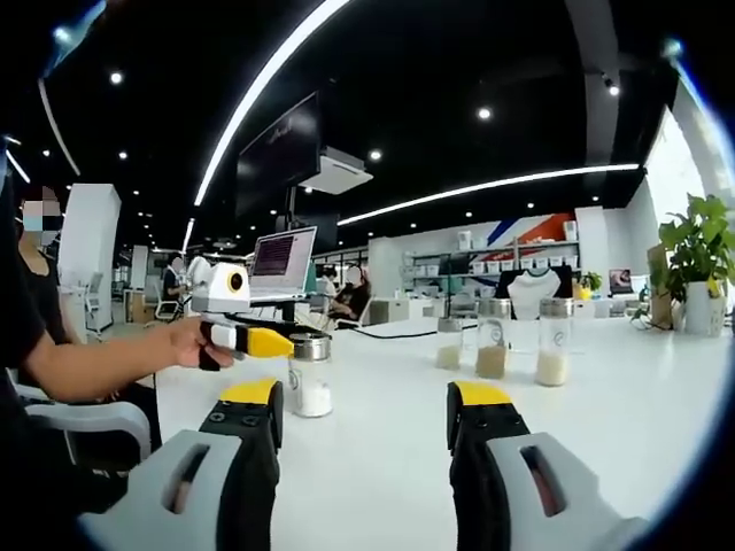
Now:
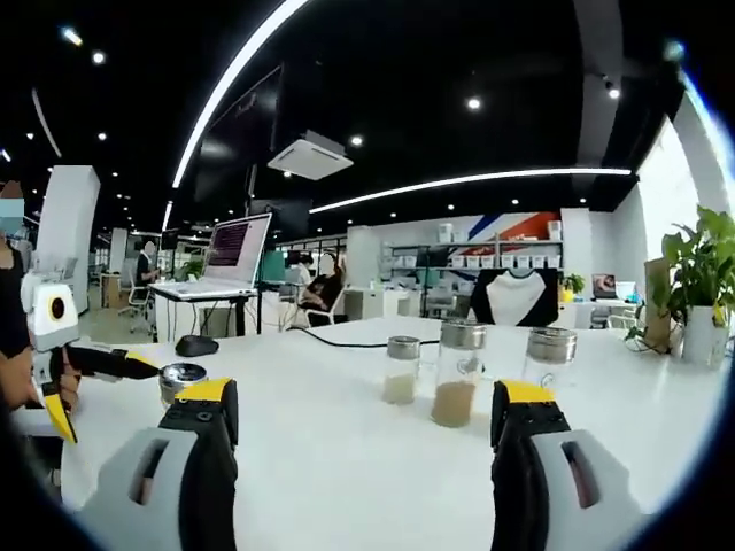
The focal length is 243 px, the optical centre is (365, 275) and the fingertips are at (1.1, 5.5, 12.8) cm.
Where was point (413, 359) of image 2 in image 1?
[458, 332]
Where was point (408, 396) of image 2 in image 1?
[455, 363]
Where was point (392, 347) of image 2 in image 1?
[441, 324]
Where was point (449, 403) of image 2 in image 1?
[489, 364]
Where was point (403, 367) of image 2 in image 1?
[451, 340]
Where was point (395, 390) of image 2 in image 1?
[445, 359]
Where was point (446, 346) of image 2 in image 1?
[485, 316]
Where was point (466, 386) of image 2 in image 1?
[501, 350]
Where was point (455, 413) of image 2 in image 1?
[494, 372]
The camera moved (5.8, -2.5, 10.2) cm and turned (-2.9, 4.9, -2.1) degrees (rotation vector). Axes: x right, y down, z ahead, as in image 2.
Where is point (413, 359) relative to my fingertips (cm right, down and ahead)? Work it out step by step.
In image 1: (458, 332)
Lens distortion: small
With the camera's turn undone = (458, 332) rotated by (2.9, -4.9, 2.1) degrees = (432, 321)
Shift in y = 321 - 359 = -38 px
Pixels from centre = 321 - 275 = 46 px
Depth = (focal length * move down - pixels from centre * move ahead) / shift = (243 * (-2.5) - 46 * 10.2) / (-38) = (-607.5 - 469.2) / (-38) = -1076.7 / (-38) = 28.3 cm
Right of the camera ≈ 5.9 cm
Down from the camera ≈ 10.4 cm
Offset = (right, down, depth) - fingertips = (5.9, 10.4, 28.3) - (1.1, 5.5, 12.8) = (4.8, 4.9, 15.5) cm
Between the fingers? no
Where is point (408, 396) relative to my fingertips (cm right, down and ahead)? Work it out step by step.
In image 1: (455, 363)
Lens distortion: small
With the camera's turn undone = (455, 363) rotated by (2.9, -4.9, 2.1) degrees = (428, 350)
Shift in y = 350 - 396 = -46 px
Pixels from centre = 350 - 275 = 75 px
Depth = (focal length * move down - pixels from centre * move ahead) / shift = (243 * (-2.5) - 75 * 10.2) / (-46) = (-607.5 - 765) / (-46) = -1372.5 / (-46) = 29.8 cm
Right of the camera ≈ 5.8 cm
Down from the camera ≈ 16.5 cm
Offset = (right, down, depth) - fingertips = (5.8, 16.5, 29.8) - (1.1, 5.5, 12.8) = (4.7, 11.0, 17.0) cm
Between the fingers? no
